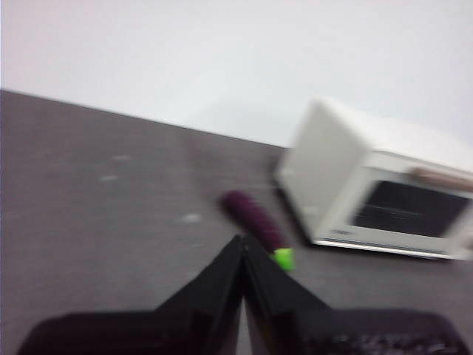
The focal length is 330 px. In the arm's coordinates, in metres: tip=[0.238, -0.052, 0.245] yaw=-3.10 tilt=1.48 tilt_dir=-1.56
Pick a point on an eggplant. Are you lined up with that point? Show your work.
Eggplant: at (256, 221)
Going straight down, the gripper lands: below the image
Error right in the image ~ 0.087 m
Error up in the image ~ 0.332 m
Image right, in the arm's axes = (cos(yaw), sin(yaw)) = (cos(-3.10), sin(-3.10)) = (-0.999, -0.042)
Image up, in the arm's axes = (-sin(yaw), cos(yaw)) = (0.042, -0.999)
Move = error right * image right + error up * image up = 0.087 * (-0.999, -0.042) + 0.332 * (0.042, -0.999) = (-0.073, -0.335) m
New position = tip + move = (0.238, -0.052) + (-0.073, -0.335) = (0.165, -0.387) m
Distance to move = sqrt((-0.073)**2 + (-0.335)**2) = 0.343 m
Lined up (within 0.02 m)? 0.343 >= 0.02, so no
